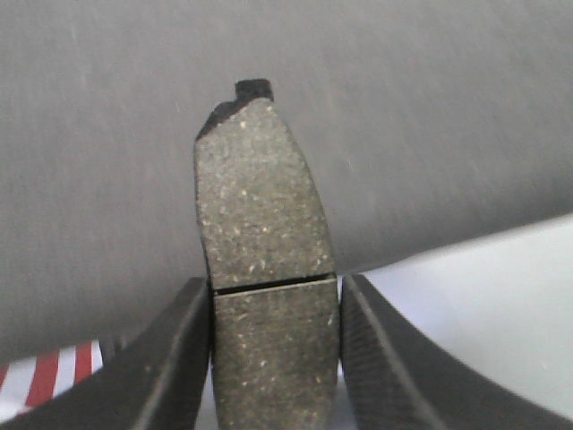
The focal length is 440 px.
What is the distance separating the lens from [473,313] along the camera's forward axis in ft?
3.472

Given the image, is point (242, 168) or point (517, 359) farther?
point (517, 359)

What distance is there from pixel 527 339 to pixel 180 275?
1.067 m

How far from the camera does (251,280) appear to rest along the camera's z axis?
0.112 meters

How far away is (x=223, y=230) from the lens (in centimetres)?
11.4

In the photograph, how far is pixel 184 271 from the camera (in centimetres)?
26.2

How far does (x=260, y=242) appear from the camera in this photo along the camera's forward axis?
11.4 cm

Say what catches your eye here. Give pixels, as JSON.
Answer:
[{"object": "belt", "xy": [430, 135]}]

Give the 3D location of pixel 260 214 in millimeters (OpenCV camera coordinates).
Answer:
(-4, 5, 116)

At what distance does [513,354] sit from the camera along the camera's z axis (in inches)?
42.11

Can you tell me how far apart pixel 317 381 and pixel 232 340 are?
0.079ft

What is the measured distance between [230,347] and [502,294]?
1136 millimetres

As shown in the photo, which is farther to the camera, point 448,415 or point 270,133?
point 270,133

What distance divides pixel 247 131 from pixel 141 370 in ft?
0.228

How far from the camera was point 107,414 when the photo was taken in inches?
2.42

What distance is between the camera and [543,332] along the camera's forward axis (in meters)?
1.036

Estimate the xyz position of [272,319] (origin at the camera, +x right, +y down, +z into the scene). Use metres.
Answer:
(-0.001, 0.031, 0.111)

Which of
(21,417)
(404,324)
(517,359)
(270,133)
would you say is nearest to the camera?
(21,417)
